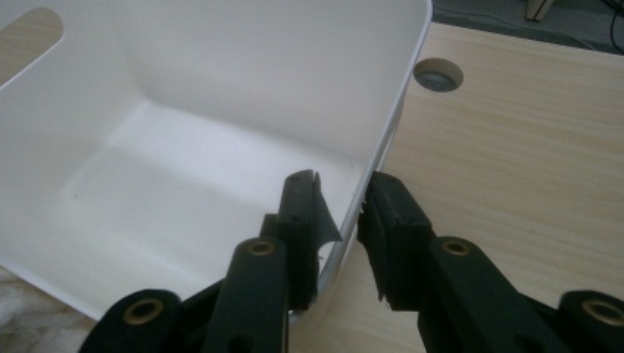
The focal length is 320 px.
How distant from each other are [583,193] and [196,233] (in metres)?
0.30

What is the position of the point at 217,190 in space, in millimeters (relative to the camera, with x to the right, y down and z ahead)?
(-74, 11, 252)

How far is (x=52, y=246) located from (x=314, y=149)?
7.81 inches

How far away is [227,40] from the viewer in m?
0.23

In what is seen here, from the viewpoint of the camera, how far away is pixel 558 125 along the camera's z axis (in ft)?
0.92

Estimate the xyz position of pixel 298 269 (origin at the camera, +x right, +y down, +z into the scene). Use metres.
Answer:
(-0.003, 0.022, 0.074)

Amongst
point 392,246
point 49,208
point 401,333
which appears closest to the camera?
point 392,246

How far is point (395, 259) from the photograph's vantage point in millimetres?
75

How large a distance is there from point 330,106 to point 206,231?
12.9 cm

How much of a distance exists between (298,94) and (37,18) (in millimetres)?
391

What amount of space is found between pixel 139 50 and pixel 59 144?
0.10 metres

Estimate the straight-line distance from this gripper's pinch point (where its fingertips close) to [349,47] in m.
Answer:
0.13

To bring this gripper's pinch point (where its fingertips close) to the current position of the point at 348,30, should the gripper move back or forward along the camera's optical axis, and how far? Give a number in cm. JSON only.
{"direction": "forward", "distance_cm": 8.4}

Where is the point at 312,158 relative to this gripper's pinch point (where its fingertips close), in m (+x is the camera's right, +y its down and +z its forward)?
(-0.008, -0.021, 0.148)

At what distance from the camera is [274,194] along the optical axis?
24.8 cm

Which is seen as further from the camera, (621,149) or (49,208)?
(621,149)

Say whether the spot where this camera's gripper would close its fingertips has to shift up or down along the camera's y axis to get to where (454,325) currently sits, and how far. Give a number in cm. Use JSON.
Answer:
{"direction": "down", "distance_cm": 2.0}

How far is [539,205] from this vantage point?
0.805ft

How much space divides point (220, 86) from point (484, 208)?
230mm

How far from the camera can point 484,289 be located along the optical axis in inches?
2.24

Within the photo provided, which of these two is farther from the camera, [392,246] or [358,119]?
[358,119]

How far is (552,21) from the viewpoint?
1.14m

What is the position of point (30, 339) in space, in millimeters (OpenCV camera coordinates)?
(-191, 111, 216)

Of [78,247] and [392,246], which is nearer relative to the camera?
[392,246]

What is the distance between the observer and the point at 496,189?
254 mm

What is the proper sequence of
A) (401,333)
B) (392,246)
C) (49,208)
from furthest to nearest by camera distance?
(49,208) > (401,333) > (392,246)

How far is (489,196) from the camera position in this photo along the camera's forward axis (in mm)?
251
